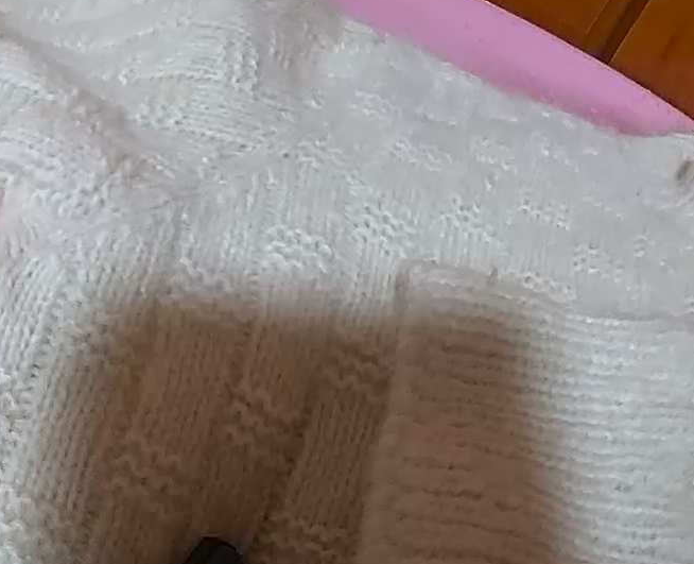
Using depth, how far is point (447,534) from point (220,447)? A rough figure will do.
Close to 4 cm.

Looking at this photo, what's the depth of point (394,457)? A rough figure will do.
11 cm from the camera.

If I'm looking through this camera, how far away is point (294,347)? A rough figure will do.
Around 12 cm.

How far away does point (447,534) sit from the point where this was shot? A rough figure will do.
Its depth is about 10 cm.

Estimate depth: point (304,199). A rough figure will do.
Looks like 14 cm.

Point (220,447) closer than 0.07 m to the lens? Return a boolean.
false

